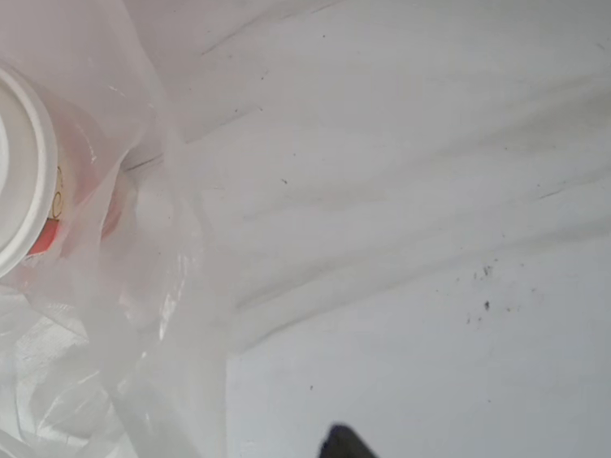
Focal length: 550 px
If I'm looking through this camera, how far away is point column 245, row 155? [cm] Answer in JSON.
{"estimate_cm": 36.1}
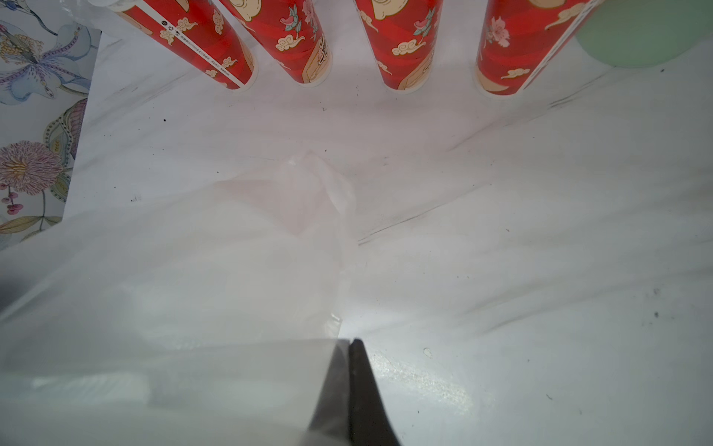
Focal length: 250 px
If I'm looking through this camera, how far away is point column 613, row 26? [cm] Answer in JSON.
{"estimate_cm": 21.9}
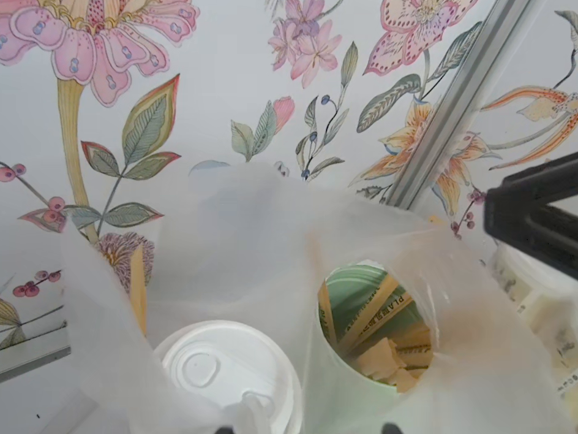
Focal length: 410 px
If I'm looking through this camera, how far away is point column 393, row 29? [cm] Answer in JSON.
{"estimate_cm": 43.8}
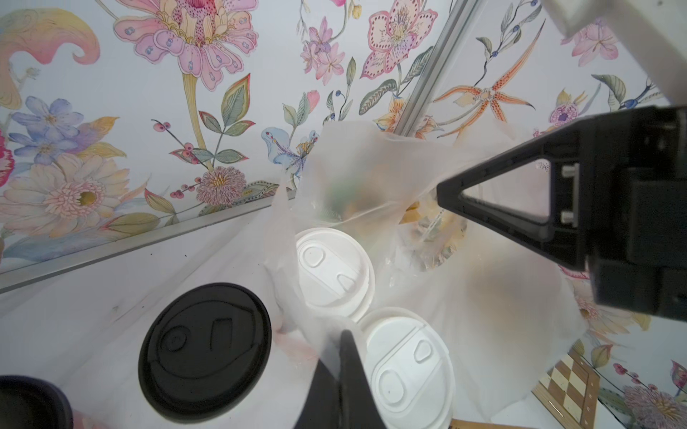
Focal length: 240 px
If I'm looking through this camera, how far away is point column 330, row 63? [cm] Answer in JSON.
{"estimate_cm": 41.3}
